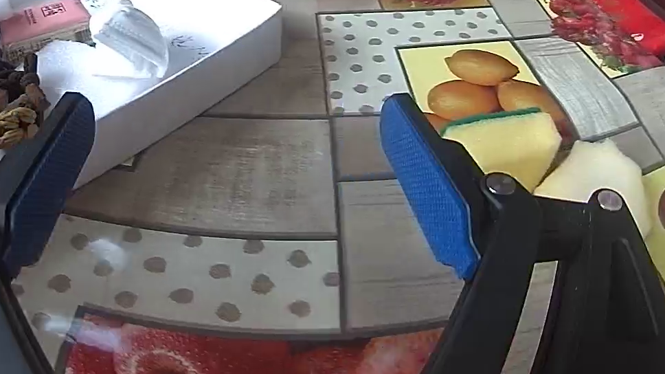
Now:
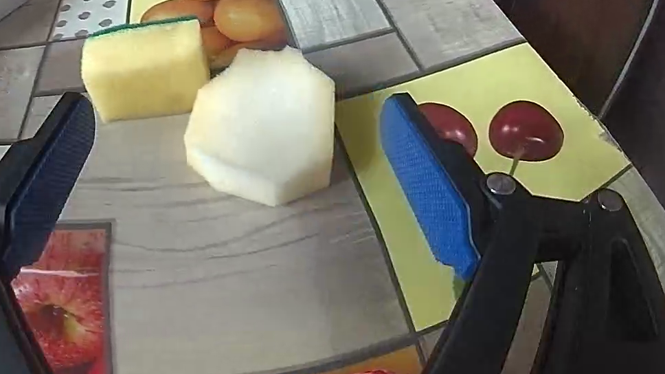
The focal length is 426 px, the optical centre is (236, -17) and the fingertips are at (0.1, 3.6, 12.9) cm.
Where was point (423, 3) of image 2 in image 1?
[653, 100]
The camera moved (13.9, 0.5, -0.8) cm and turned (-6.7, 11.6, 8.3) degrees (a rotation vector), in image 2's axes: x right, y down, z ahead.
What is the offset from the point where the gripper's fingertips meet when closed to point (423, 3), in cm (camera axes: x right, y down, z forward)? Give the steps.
Same point in image 1: (653, 100)
Lens distortion: too large to triangulate
Estimated depth: about 24.6 cm
Right of the camera: about 11.6 cm
Down from the camera: about 1.2 cm
From the fingertips = (right, down, depth) - fingertips = (11.6, 1.2, 24.6) - (0.1, 3.6, 12.9) = (11.5, -2.4, 11.7) cm
Between the fingers? no
